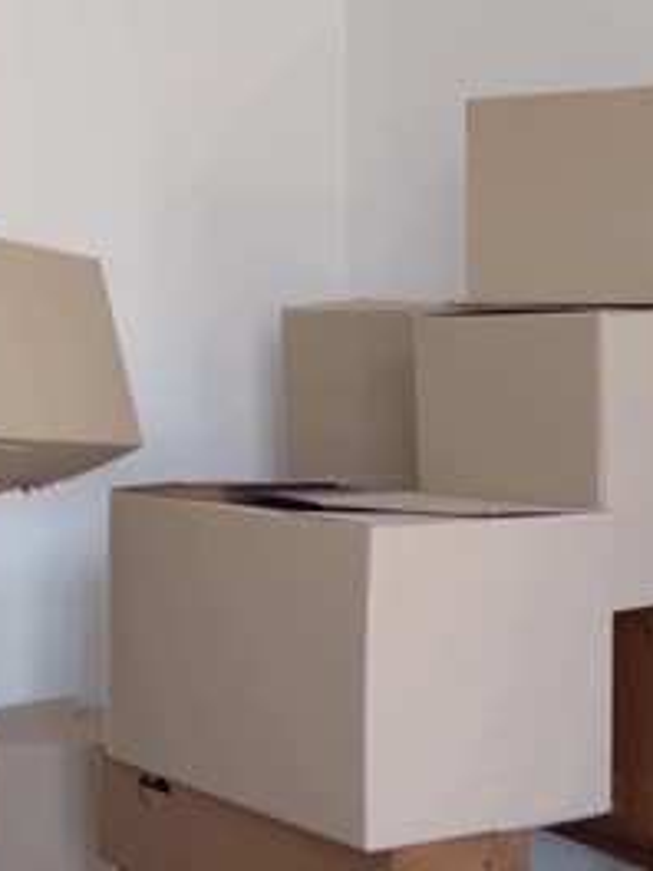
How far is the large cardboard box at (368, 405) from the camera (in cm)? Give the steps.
Endpoints: (359, 299), (359, 484)
Actual span ≈ 32.1 cm
Span in pixels = 484 − 299 = 185 px
Focal length ≈ 1980 px
Distance from the camera = focal length × actual span / span in pixels = 1980 × 32.1 / 185 = 343.6 cm
